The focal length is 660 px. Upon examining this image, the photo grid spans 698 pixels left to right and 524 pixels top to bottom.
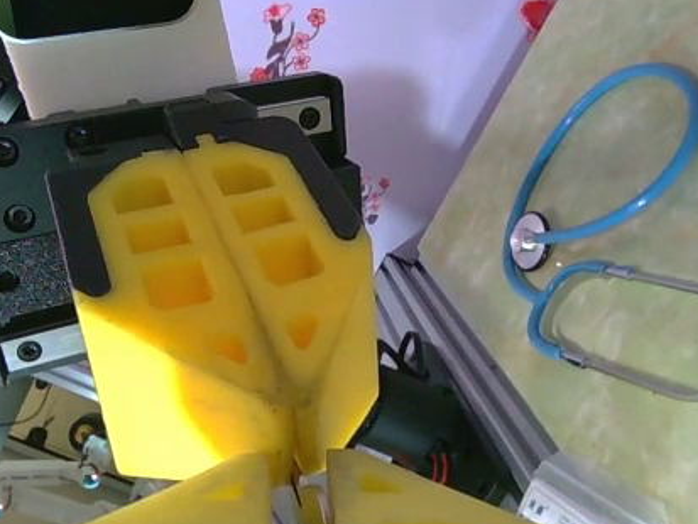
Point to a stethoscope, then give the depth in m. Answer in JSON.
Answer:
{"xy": [622, 274], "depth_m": 0.411}

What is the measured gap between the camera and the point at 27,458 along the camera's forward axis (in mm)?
1274

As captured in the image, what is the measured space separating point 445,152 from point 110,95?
2.210ft

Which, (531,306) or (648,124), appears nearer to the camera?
(648,124)

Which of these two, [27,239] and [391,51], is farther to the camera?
[391,51]

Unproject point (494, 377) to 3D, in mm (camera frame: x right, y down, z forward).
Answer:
(105, 84, 499)

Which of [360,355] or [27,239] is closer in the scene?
[360,355]

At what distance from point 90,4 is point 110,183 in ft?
0.12

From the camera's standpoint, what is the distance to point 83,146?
0.434 ft

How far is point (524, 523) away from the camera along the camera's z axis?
73 mm

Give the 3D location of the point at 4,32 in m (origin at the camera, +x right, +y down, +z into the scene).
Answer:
(-0.066, -0.044, 0.117)

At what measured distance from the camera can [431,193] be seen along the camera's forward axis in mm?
801

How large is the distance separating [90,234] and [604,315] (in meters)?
0.37

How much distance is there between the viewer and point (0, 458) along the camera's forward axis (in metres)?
1.19

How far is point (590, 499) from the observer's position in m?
0.35

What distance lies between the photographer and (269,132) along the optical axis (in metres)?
0.13

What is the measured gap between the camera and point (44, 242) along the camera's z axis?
0.456 feet

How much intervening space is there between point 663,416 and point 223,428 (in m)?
0.31
